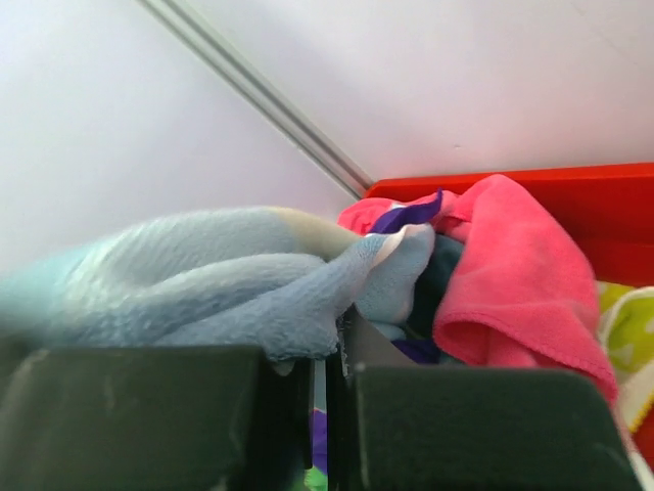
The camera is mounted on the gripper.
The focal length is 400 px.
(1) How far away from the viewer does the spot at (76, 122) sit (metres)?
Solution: 0.45 m
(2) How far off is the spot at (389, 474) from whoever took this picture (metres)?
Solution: 0.03 m
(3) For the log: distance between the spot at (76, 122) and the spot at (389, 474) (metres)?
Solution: 0.53 m
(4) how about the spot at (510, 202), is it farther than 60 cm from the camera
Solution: No
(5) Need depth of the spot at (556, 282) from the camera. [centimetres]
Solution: 26 cm
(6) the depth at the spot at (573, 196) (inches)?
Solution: 13 in
